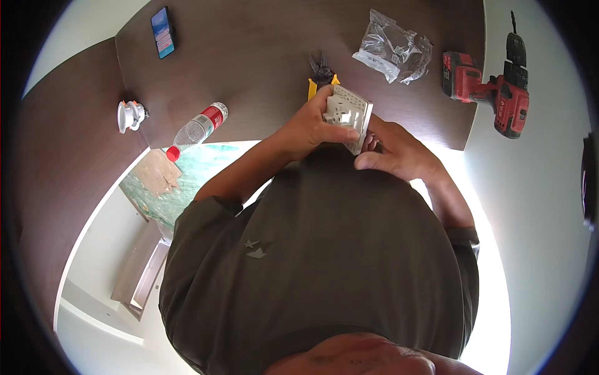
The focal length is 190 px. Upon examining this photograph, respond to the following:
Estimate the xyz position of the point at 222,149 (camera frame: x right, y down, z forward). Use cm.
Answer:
(-75.7, -29.9, 163.3)

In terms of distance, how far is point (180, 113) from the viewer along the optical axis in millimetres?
524

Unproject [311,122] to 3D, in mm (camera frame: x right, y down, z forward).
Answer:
(10, -83, 258)

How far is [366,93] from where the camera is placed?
39.8 cm

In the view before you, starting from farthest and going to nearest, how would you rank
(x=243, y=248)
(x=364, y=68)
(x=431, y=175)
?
(x=364, y=68)
(x=431, y=175)
(x=243, y=248)

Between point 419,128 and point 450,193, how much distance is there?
25.1 cm

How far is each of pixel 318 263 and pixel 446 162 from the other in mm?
483

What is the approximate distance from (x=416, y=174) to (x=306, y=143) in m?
0.164

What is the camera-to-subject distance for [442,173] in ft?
0.778

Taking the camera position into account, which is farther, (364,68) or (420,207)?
(364,68)

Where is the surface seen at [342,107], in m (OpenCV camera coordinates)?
(0.053, -0.103, 0.246)

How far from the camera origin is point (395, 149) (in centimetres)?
23.2

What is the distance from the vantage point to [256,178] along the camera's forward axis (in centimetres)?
32.2

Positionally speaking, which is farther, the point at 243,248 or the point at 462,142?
the point at 462,142

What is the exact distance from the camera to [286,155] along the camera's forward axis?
0.289m

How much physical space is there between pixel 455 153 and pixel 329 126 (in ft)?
1.477

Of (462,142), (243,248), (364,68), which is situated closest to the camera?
(243,248)

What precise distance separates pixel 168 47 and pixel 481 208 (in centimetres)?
93.1

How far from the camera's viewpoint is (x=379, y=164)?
235 millimetres

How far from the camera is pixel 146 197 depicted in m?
2.804

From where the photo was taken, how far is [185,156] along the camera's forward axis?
68.88 inches

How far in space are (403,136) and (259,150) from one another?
0.706 ft
